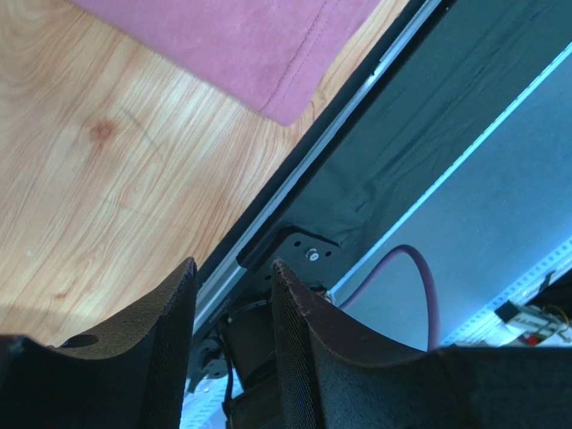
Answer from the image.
**Question:** Is the cloth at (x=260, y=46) positioned to the left or right of the gripper in this frame?
**Answer:** right

**Question:** Estimate how far from the lens the cloth is. In cm, please. Leave out the unit.
**Answer:** 19.4

